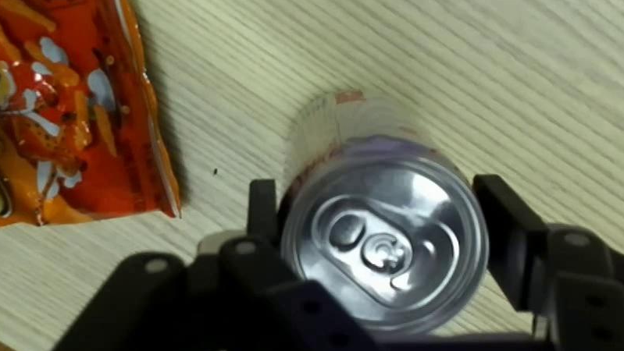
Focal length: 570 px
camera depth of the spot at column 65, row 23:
20.3 cm
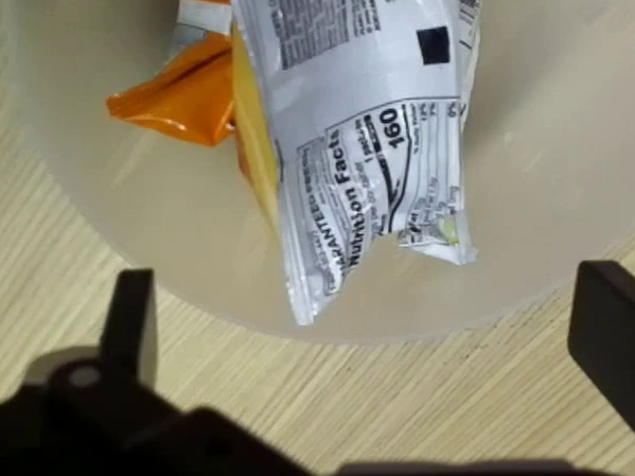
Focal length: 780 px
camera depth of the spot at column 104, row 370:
11.6 cm
